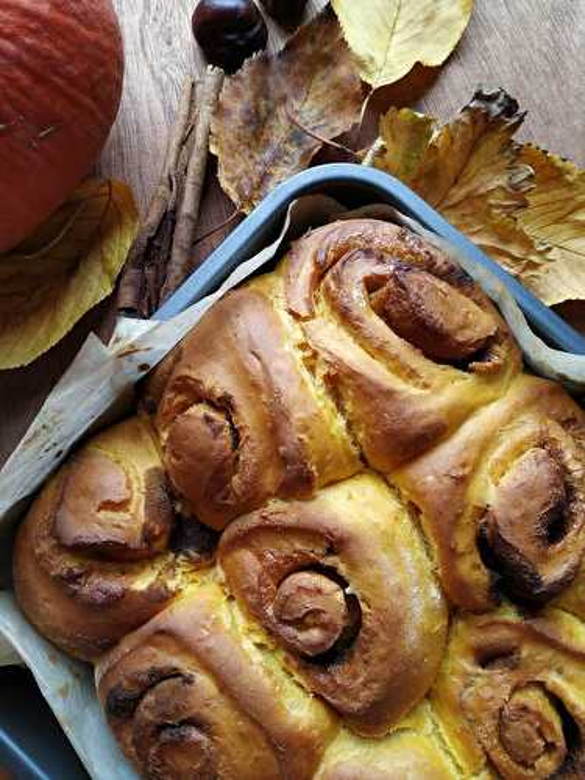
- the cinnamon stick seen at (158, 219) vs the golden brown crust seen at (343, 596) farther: the cinnamon stick
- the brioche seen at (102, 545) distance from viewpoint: 63.8 centimeters
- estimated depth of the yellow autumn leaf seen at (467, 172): 70.4 centimeters
